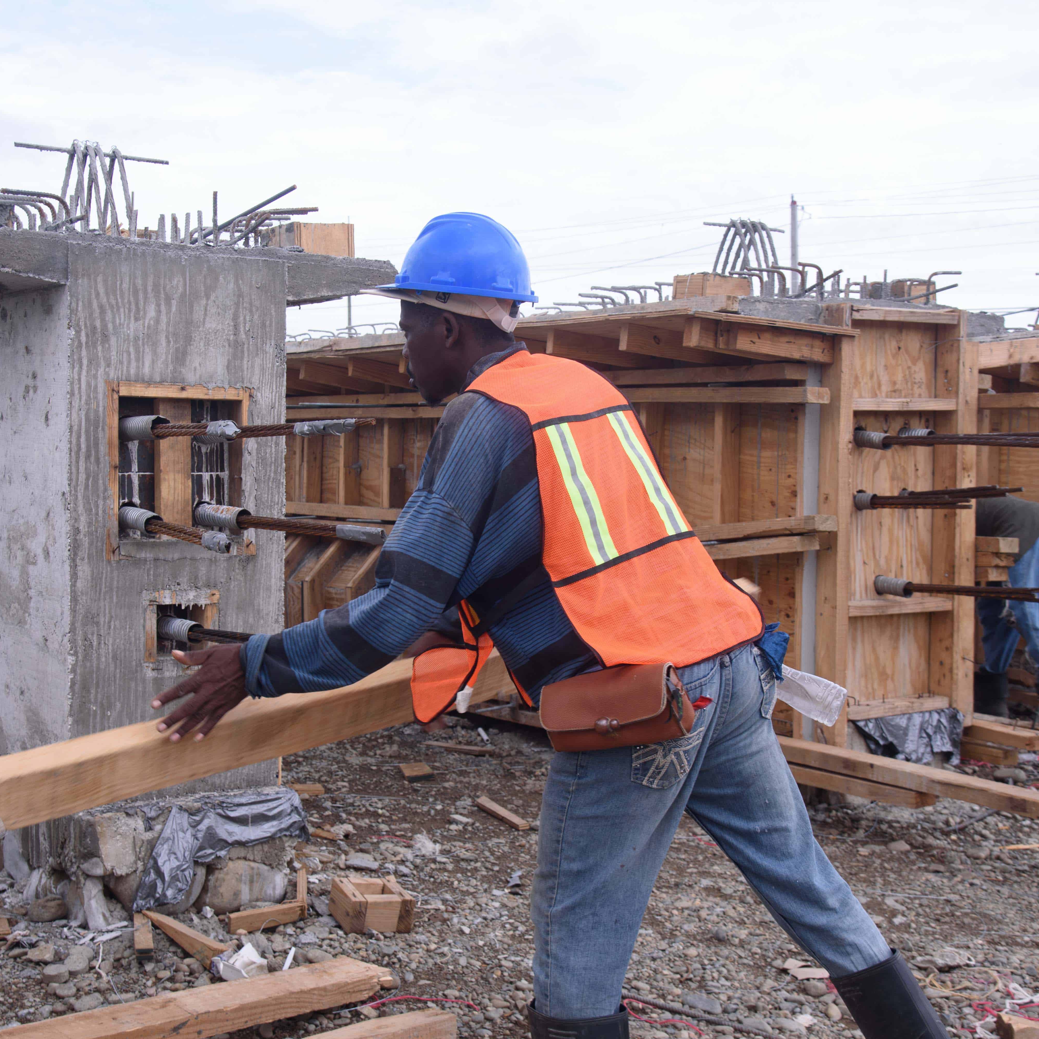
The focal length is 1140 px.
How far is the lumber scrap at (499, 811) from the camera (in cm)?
633.6
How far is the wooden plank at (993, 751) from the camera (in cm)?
743.0
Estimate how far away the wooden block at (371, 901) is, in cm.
460.5
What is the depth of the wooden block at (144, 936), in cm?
430.1
